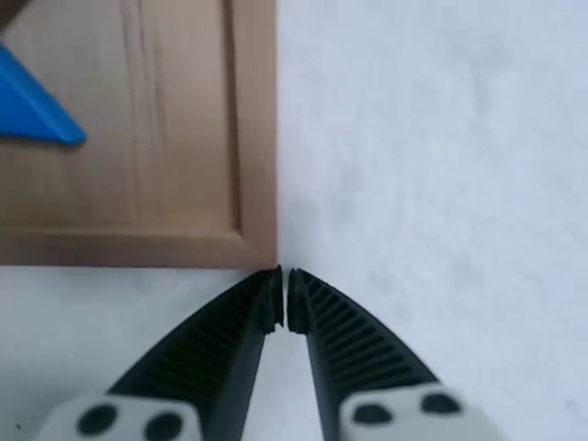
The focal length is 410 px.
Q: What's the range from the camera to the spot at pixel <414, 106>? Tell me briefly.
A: The range from the camera to the spot at pixel <414, 106> is 10.7 centimeters.
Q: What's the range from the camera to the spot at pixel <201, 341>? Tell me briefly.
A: The range from the camera to the spot at pixel <201, 341> is 9.5 centimeters.
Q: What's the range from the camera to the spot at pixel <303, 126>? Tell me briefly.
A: The range from the camera to the spot at pixel <303, 126> is 10.9 centimeters.
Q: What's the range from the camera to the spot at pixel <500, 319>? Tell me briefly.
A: The range from the camera to the spot at pixel <500, 319> is 13.1 centimeters.
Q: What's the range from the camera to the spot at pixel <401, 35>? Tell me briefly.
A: The range from the camera to the spot at pixel <401, 35> is 10.0 centimeters.
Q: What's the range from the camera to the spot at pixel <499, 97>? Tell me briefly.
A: The range from the camera to the spot at pixel <499, 97> is 10.6 centimeters.
